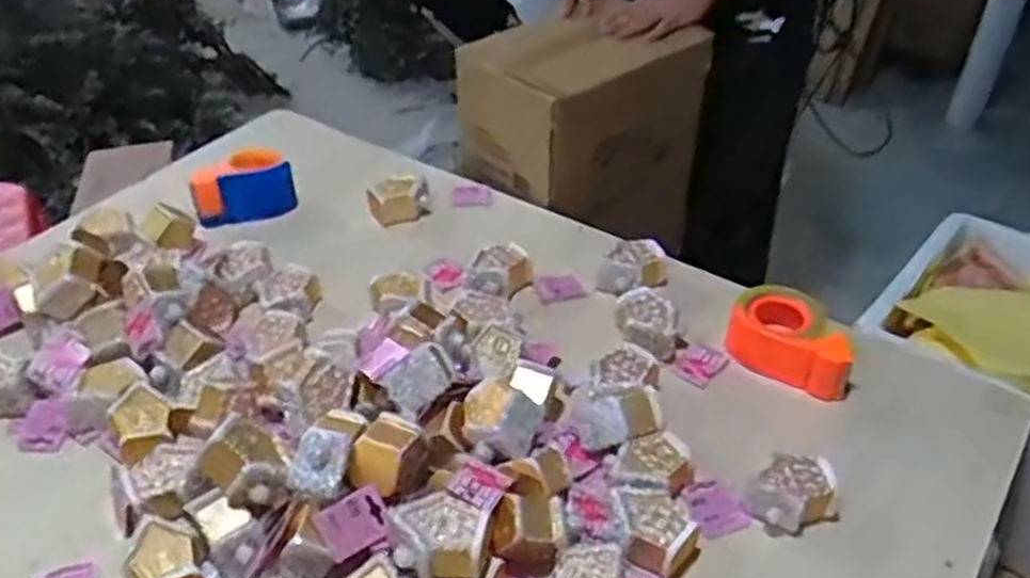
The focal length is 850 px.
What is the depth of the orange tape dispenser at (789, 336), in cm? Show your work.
Opposite edges: (730, 312), (853, 363)
Actual size ~ 15.2 cm
Size in the image = sqrt((853 - 730)**2 + (363 - 312)**2) = 133 px
Depth = focal length * actual size / size in the image = 850 * 15.2 / 133 = 97.1 cm
